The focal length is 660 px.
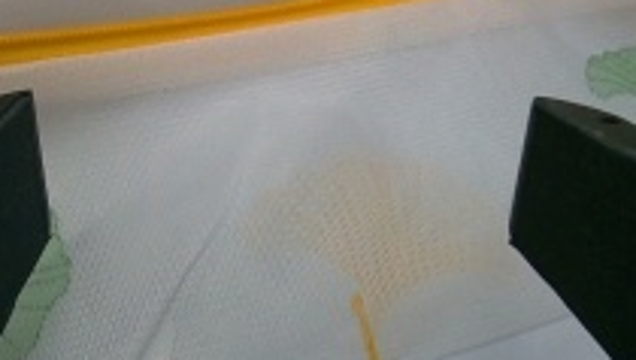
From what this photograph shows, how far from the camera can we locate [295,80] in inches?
6.05

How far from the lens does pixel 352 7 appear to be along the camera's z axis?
0.534ft

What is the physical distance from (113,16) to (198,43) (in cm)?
2.1

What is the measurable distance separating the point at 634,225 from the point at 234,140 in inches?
3.28

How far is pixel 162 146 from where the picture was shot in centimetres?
14.3

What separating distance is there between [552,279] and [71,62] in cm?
10.5

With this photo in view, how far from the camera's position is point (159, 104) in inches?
5.73

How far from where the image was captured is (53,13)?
14.5 cm

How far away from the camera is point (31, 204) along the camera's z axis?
9.8 centimetres

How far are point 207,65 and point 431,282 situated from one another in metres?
0.07

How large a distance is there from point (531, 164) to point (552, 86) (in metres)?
0.07

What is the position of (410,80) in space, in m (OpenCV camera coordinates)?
(0.022, -0.024, 0.161)

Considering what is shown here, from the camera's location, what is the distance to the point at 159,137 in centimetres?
14.3

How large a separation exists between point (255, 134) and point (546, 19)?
87 millimetres

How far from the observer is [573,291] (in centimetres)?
9.8

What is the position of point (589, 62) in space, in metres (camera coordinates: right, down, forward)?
(0.070, -0.031, 0.179)

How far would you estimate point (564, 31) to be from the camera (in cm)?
18.0

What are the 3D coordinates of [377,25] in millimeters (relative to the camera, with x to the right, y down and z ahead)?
(14, -38, 163)
